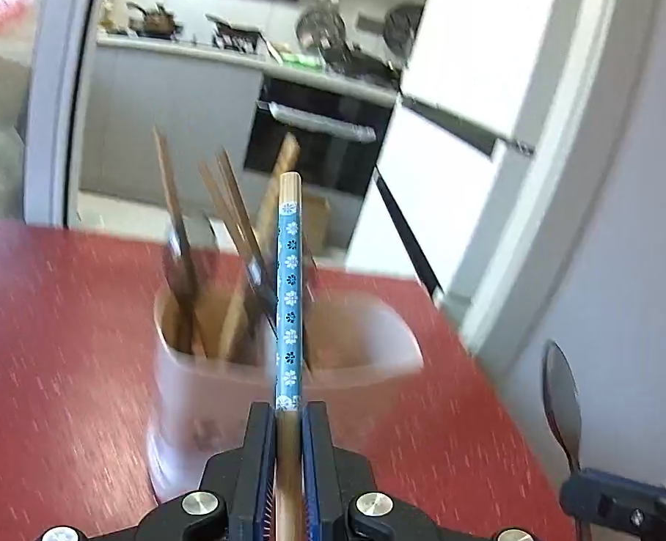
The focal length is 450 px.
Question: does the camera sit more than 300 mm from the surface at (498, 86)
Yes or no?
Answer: yes

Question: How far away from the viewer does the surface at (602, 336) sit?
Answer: 570 mm

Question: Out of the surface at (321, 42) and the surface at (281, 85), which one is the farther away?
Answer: the surface at (321, 42)

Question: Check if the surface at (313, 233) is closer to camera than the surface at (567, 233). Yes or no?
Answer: no

